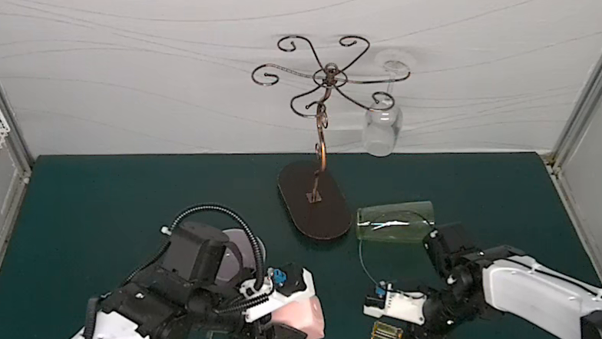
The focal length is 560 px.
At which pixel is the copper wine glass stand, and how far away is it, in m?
(314, 193), 1.142 m
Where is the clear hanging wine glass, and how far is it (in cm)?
(382, 123), 100.6 cm
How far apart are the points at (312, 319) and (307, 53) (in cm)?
47.2
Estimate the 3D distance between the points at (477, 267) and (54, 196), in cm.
86.4
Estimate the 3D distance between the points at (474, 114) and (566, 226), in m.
0.294
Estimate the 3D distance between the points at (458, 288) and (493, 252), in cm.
6.5
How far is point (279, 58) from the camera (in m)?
0.967
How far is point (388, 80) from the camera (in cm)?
93.4
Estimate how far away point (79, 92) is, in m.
1.109
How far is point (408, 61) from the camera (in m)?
0.932
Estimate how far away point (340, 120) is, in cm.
98.9
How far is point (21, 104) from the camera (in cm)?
116.7
